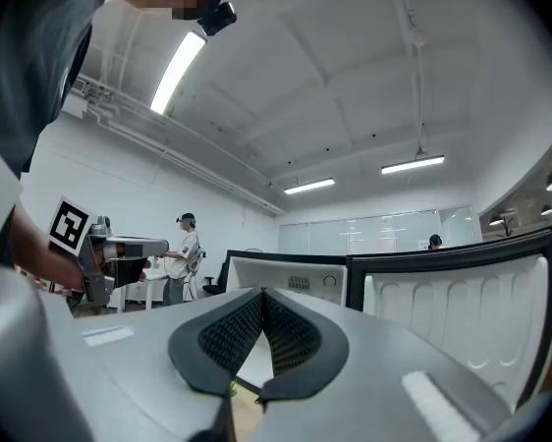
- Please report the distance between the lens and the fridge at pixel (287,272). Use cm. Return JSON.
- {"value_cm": 61.8}
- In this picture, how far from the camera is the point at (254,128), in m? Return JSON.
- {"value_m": 2.978}
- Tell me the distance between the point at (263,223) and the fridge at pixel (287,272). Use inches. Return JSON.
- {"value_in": 167.6}
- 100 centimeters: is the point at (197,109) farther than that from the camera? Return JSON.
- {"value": true}
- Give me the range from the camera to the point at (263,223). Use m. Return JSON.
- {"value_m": 4.848}
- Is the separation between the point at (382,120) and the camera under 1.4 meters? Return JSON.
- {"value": false}
